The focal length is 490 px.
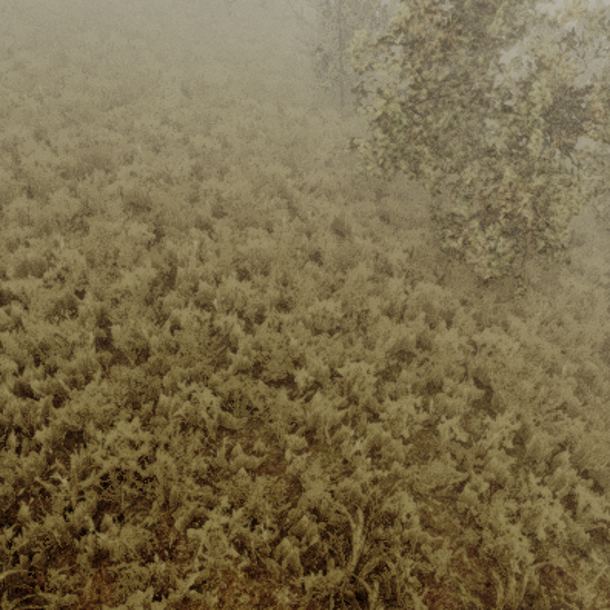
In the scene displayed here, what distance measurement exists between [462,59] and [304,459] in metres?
6.60

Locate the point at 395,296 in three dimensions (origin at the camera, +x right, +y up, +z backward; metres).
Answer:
(1.40, 0.15, -7.44)

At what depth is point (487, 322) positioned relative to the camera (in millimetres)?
7330

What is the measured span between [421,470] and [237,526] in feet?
6.16

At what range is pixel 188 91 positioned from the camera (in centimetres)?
1339

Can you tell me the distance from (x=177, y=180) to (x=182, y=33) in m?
9.71

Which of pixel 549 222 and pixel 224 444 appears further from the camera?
pixel 549 222

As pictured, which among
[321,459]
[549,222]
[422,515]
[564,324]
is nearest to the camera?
[422,515]

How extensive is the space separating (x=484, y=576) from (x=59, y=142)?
9.52 meters

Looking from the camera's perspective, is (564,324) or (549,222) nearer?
(549,222)

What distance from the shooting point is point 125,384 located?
6.22 m

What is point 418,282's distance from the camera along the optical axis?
7580 millimetres

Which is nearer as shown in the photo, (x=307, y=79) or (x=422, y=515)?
(x=422, y=515)

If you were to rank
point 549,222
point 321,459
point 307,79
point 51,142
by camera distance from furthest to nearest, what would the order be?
point 307,79, point 51,142, point 549,222, point 321,459

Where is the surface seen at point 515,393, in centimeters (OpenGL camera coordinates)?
(266, -110, -612)

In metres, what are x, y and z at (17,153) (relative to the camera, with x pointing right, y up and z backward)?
(-5.00, 2.71, -8.92)

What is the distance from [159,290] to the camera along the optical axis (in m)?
7.37

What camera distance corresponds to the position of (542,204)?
676cm

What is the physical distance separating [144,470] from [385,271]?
4.99m

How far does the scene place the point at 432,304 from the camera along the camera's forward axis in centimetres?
747

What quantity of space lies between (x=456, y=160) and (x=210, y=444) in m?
5.62

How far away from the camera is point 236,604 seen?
15.3 ft

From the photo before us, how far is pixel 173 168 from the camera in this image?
942 centimetres
